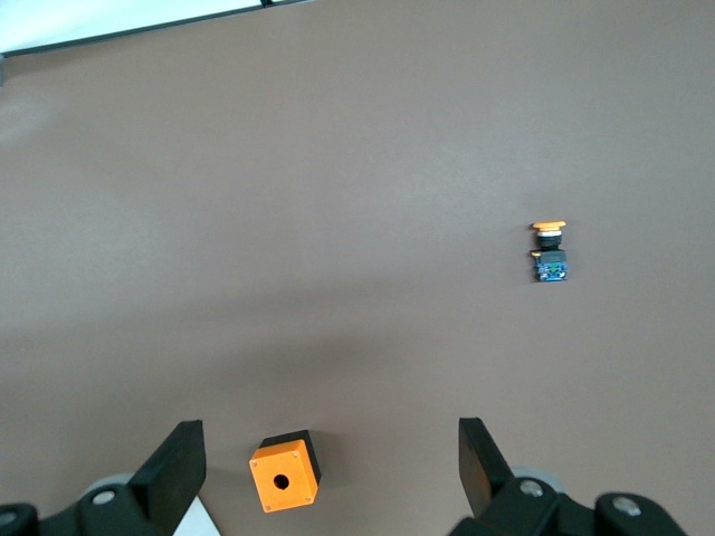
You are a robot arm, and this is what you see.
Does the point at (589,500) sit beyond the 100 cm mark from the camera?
No
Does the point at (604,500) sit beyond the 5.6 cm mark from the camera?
Yes
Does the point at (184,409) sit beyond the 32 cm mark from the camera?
Yes
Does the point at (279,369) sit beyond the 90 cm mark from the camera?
No
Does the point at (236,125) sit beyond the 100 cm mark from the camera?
No
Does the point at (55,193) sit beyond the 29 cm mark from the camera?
Yes
